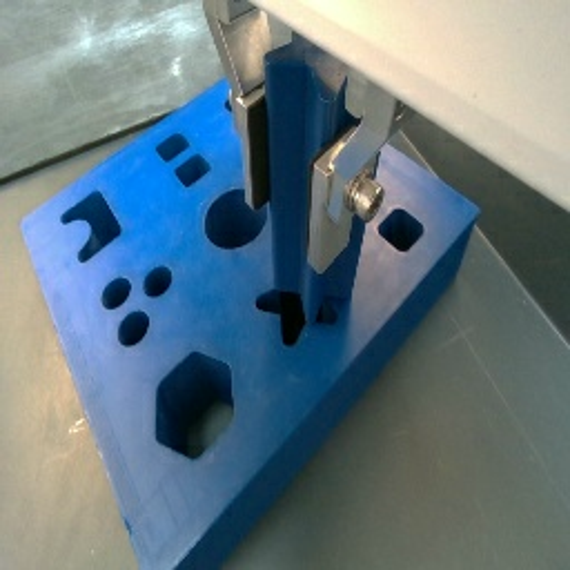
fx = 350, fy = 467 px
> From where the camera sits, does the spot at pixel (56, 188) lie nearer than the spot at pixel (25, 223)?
No.
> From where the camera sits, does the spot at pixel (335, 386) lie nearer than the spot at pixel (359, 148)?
No.
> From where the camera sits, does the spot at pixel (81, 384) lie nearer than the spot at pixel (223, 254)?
Yes.
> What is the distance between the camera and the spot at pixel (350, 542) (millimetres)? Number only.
182
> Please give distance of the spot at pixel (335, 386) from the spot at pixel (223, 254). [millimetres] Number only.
92
